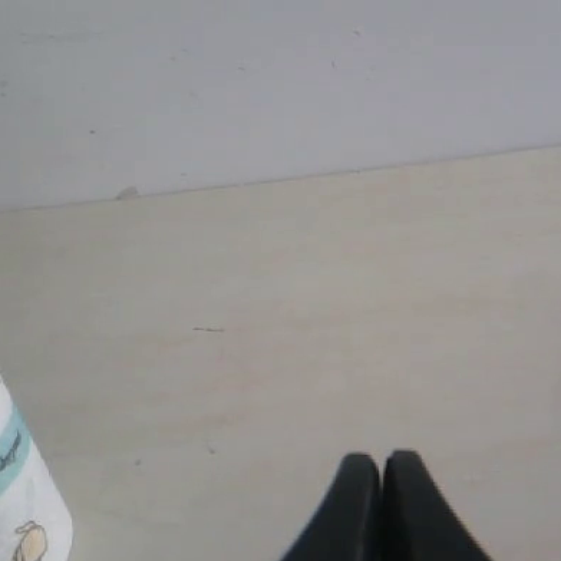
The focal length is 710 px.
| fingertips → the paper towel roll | 0.242 m. |
